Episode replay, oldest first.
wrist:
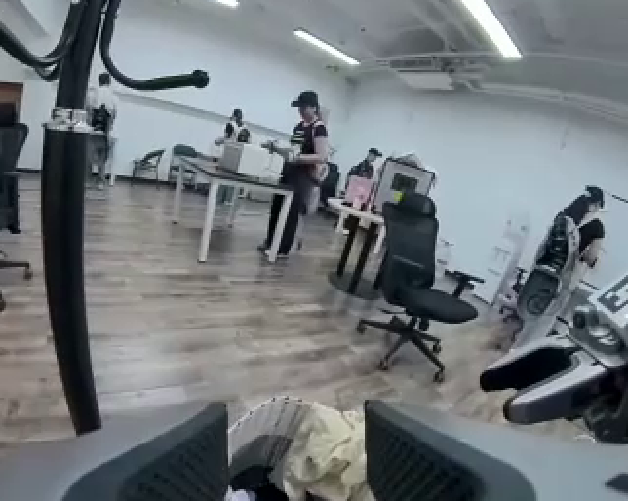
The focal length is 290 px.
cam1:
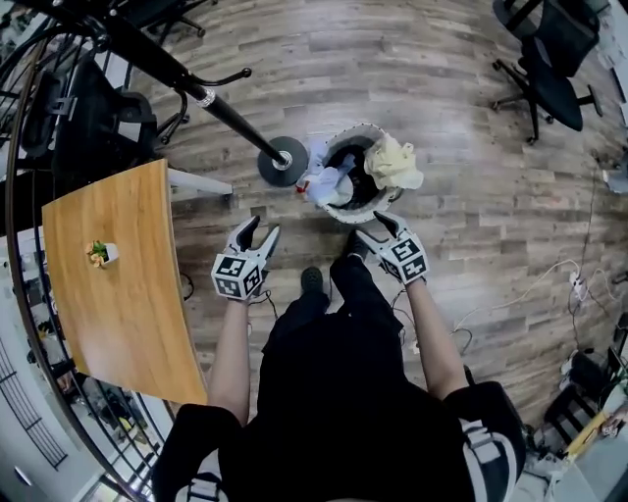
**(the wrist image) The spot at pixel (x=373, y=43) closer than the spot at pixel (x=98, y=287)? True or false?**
false

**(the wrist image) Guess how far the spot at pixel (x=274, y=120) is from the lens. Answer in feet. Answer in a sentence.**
That's 17 ft.

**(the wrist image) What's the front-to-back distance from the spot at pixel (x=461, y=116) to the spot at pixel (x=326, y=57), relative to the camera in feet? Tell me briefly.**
Looks like 3 ft.

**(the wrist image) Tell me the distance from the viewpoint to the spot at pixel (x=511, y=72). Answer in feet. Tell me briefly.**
Roughly 11 ft from the viewpoint.

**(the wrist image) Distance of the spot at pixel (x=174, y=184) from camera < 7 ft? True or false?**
false

